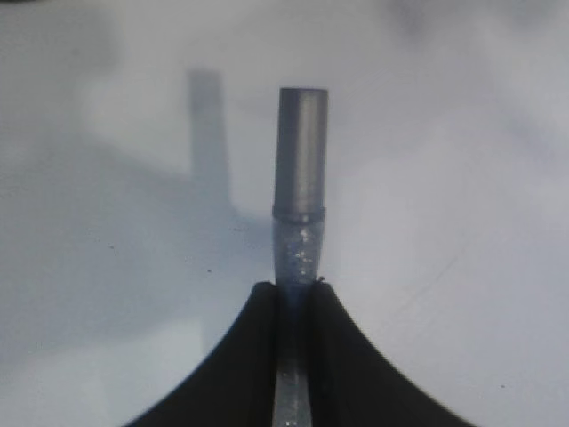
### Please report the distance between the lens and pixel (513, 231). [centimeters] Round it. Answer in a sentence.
The distance from the camera to pixel (513, 231) is 19 centimeters.

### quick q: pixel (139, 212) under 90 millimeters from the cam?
No

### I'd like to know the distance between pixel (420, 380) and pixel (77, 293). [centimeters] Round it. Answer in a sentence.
From pixel (420, 380) to pixel (77, 293) it is 14 centimeters.

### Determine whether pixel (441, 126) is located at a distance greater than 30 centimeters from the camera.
No

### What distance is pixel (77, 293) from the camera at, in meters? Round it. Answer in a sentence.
In this image, the depth of pixel (77, 293) is roughly 0.17 meters.

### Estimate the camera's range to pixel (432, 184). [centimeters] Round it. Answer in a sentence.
The z-distance from the camera to pixel (432, 184) is 18 centimeters.

